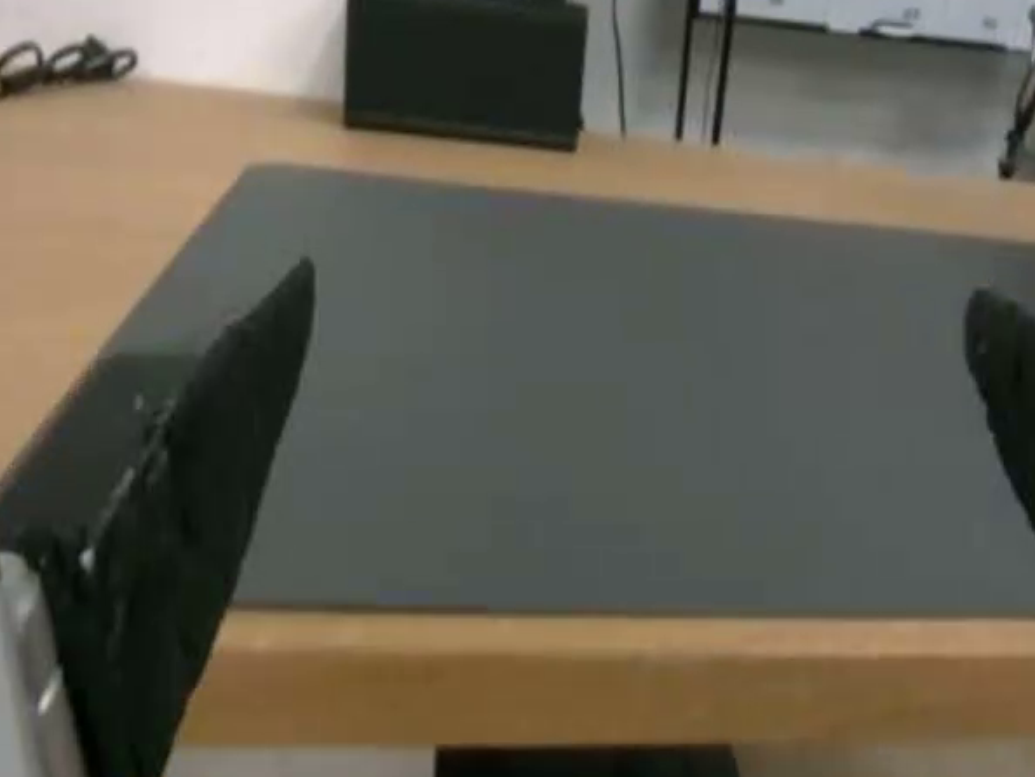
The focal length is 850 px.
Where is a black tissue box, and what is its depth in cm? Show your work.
Location: (446, 61)
Edges: (347, 48), (581, 72)
Size in pixels = sqrt((581 - 347)**2 + (72 - 48)**2) = 235 px
Physical size ~ 19.9 cm
Depth = focal length * physical size / size in pixels = 850 * 19.9 / 235 = 72.0 cm
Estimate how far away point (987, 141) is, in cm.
336.7
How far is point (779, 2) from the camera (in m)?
2.948
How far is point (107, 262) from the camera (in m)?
0.404
